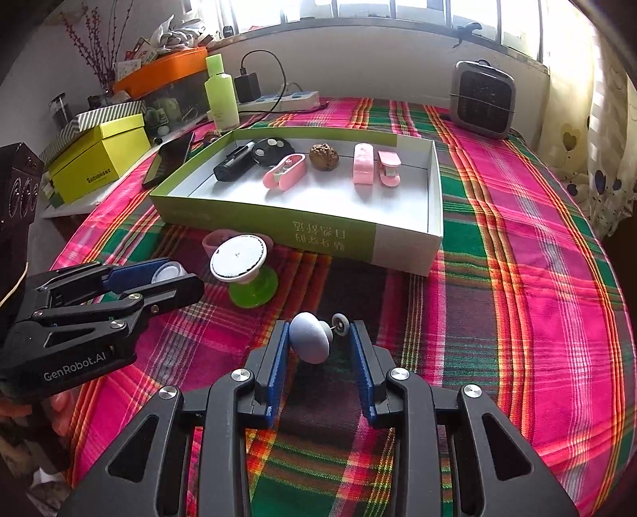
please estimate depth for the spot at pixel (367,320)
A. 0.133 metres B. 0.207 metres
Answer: A.
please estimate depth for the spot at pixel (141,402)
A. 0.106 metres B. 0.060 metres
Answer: A.
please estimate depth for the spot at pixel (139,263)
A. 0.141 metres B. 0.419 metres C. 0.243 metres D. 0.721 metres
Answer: A.
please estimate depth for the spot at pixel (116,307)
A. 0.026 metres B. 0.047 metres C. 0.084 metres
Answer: C.
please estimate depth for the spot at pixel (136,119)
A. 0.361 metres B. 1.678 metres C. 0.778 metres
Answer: A.
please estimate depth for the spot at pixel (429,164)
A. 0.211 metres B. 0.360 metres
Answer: A.
